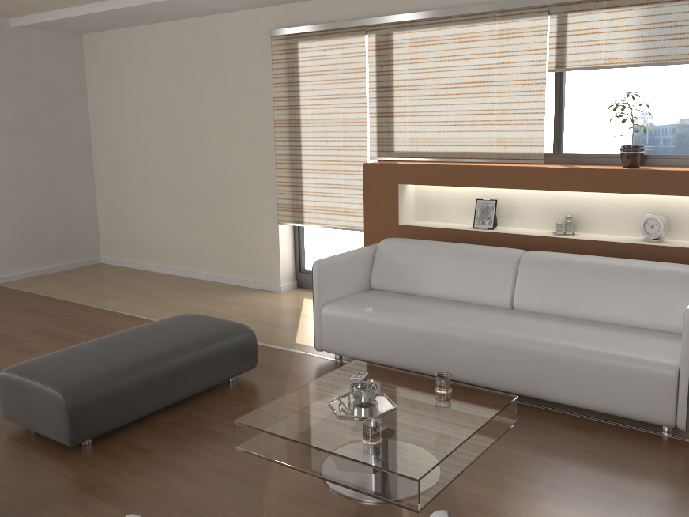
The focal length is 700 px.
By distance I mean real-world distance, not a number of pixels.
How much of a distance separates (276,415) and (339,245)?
11.0 feet

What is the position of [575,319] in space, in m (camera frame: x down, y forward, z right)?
(0.36, 4.10, 1.35)

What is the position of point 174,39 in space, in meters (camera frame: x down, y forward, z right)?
(-2.11, 6.70, -1.64)

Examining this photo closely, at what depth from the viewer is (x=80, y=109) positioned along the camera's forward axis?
7591 millimetres

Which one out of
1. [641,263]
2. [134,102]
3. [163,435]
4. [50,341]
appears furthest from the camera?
[134,102]

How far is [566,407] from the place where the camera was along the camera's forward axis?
3772 mm

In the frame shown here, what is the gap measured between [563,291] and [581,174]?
892 mm

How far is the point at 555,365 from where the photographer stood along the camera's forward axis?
3628 millimetres

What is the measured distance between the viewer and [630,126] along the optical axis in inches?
184

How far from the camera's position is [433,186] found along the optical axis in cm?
550

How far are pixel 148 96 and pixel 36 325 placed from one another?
268cm

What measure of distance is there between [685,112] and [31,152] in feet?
19.8

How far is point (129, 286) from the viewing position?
6790 mm

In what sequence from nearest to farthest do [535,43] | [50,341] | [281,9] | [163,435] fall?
[163,435], [535,43], [50,341], [281,9]

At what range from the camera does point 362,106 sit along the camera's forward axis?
5.56 meters

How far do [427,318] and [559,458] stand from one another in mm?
1178

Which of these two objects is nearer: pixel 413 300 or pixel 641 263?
pixel 641 263

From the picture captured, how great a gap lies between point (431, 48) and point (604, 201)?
1664 mm

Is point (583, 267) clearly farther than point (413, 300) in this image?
No

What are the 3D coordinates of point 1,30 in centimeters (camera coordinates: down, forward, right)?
(-223, 681, -335)

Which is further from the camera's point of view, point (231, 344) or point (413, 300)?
point (413, 300)

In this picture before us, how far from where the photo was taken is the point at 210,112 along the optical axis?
6.58 metres

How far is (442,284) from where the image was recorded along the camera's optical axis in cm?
460
